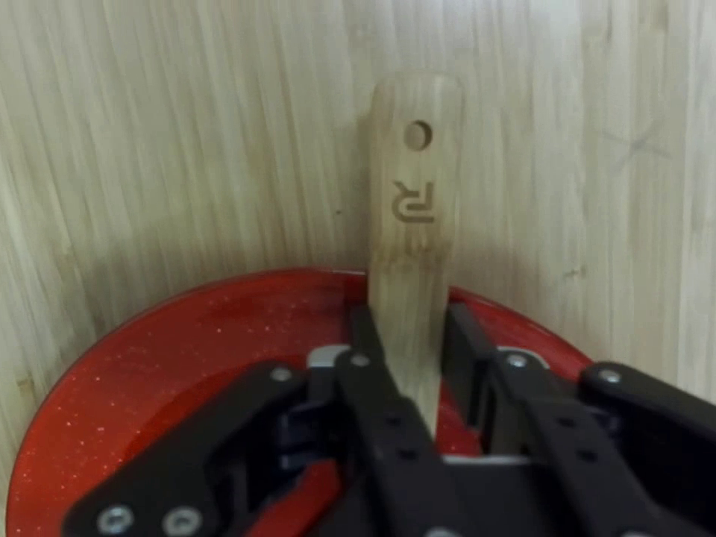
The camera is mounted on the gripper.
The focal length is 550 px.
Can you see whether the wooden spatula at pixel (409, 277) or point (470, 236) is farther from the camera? point (470, 236)
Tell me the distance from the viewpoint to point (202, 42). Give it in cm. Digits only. 17.9
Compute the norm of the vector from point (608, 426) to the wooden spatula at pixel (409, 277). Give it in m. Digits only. 0.062
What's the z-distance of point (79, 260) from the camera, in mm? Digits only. 200
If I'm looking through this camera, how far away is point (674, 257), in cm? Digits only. 19.2
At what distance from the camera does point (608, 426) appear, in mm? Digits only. 121
